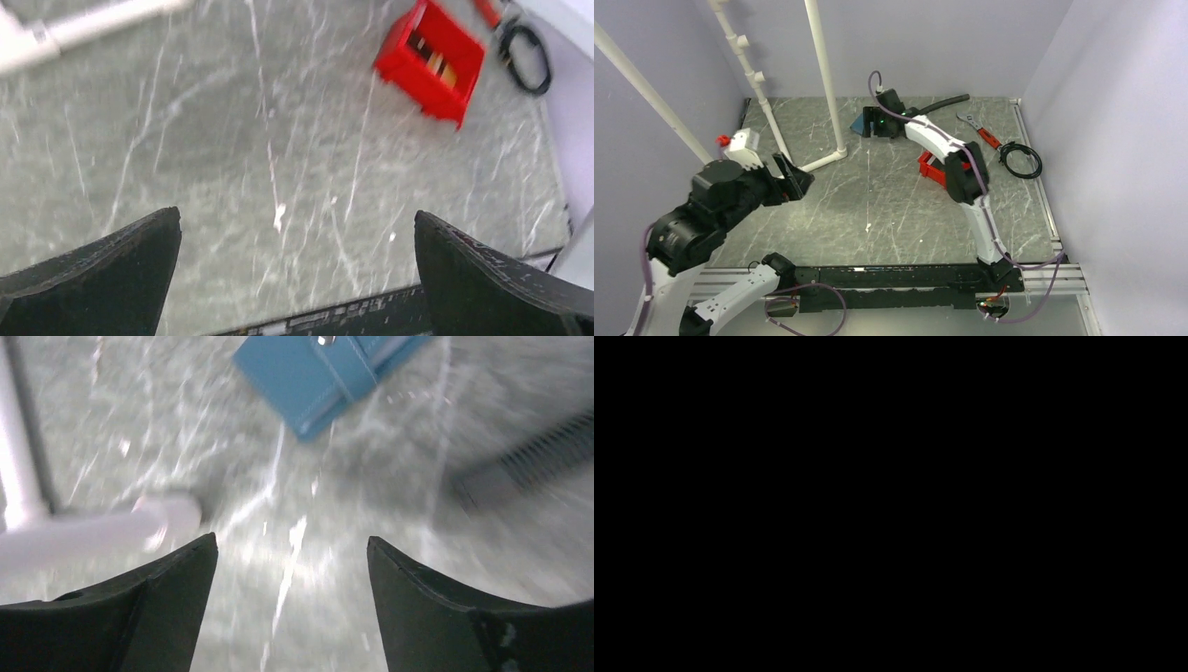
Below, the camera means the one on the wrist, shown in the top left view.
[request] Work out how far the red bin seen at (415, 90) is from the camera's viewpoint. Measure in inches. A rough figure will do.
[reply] approximately 25 in
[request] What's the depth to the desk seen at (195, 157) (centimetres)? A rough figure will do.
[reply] approximately 49 cm
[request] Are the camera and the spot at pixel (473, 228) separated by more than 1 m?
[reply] no
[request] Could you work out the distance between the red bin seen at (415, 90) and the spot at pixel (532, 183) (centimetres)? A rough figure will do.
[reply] approximately 32 cm
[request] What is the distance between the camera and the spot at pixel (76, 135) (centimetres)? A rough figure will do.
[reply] approximately 44 cm
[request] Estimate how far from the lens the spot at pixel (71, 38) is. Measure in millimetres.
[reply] approximately 439 mm
